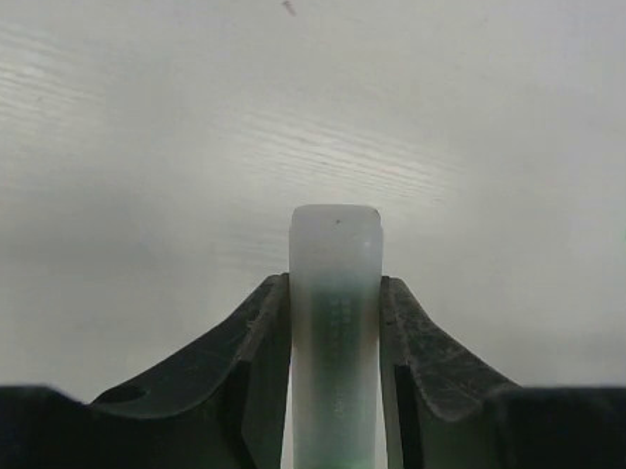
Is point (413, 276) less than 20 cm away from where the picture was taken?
No
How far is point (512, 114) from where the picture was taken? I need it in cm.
31.3 cm
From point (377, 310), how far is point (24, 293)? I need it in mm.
155 mm
